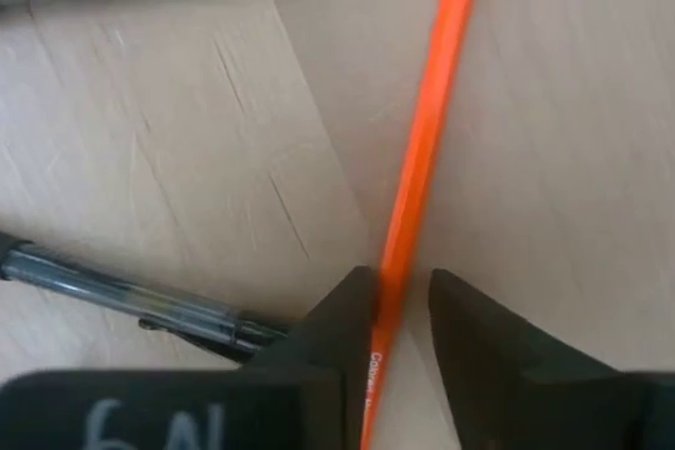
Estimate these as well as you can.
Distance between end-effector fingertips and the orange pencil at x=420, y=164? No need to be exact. 3 cm
